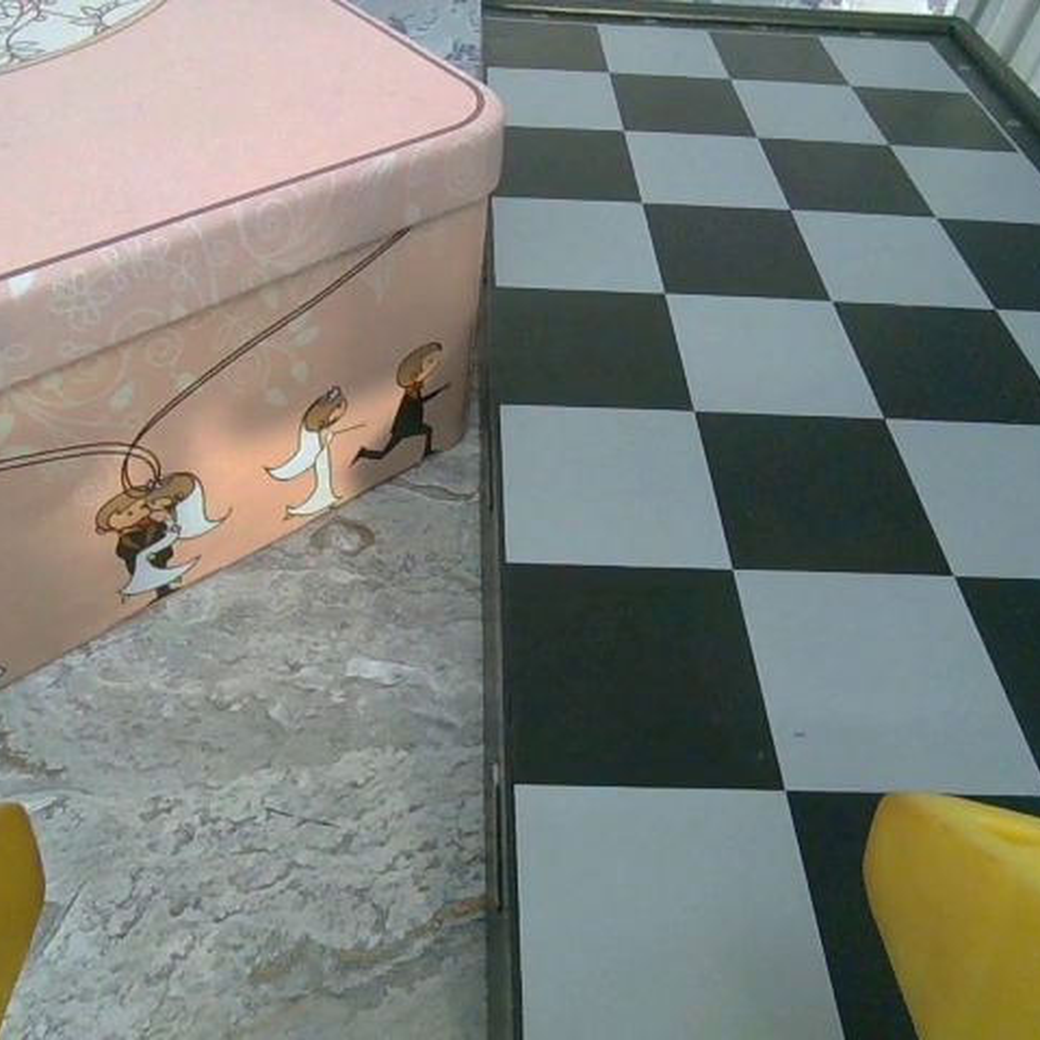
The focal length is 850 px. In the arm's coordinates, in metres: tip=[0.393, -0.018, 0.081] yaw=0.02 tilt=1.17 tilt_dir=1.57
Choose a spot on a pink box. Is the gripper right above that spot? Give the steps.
Pink box: pixel (113, 297)
Where the gripper would land: (441, 985)
Error right in the image ≈ -0.051 m
Error up in the image ≈ 0.076 m
Image right, in the arm's axes = (cos(yaw), sin(yaw)) = (cos(0.02), sin(0.02)) = (1.000, 0.020)
Image up, in the arm's axes = (-sin(yaw), cos(yaw)) = (-0.020, 1.000)
Move = error right × image right + error up × image up = -0.051 × (1.000, 0.020) + 0.076 × (-0.020, 1.000) = (-0.053, 0.075) m
Target = tip + move = (0.393, -0.018) + (-0.053, 0.075) = (0.340, 0.057) m
Length of the move = √((-0.053)² + 0.075²) = 0.092 m
Lined up (within 0.02 m)? 0.092 ≥ 0.02, so no
